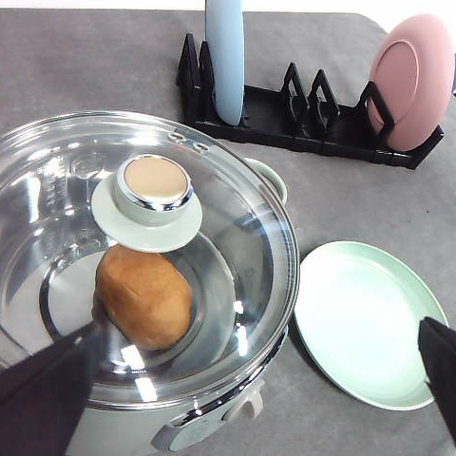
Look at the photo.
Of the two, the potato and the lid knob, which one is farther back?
the potato

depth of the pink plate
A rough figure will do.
25 inches

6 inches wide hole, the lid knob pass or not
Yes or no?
yes

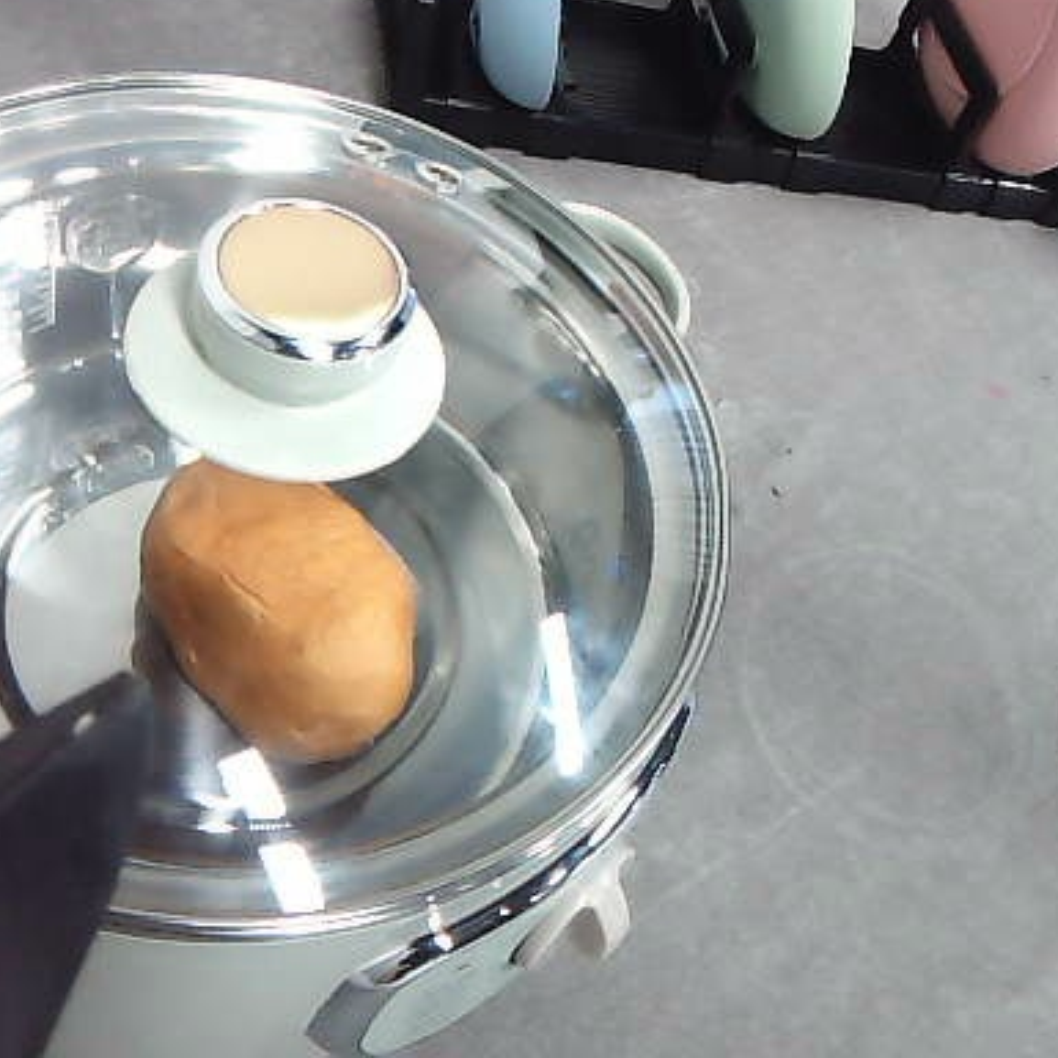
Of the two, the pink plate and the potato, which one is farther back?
the pink plate

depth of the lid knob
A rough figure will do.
11 inches

